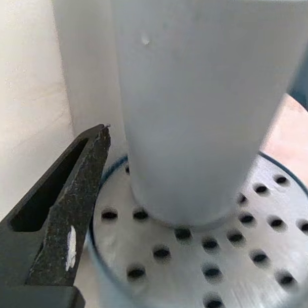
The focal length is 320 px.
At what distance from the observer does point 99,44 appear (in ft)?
0.470

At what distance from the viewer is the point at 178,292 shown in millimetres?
142

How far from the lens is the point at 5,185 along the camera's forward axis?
0.145m

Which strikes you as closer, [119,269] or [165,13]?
[165,13]

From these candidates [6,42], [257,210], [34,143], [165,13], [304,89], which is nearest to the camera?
[165,13]

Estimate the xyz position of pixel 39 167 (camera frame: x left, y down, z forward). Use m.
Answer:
(0.049, 0.006, 0.147)

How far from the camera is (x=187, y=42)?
0.095 meters

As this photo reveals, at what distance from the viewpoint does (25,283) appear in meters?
0.070

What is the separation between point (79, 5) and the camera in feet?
0.412

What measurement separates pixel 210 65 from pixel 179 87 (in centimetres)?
1.4

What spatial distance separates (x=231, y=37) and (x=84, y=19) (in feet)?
0.215

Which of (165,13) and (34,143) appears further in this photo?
(34,143)

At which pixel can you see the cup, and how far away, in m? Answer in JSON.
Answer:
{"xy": [204, 90], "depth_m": 0.106}

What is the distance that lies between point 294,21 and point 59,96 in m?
0.092

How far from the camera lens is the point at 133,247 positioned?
16.1 centimetres

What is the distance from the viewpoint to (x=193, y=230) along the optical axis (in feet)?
0.554

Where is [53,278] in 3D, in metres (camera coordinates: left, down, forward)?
(0.024, 0.031, 0.083)

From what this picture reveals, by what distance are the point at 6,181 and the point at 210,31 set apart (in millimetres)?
106

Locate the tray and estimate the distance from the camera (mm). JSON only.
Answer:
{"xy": [225, 273], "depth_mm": 148}
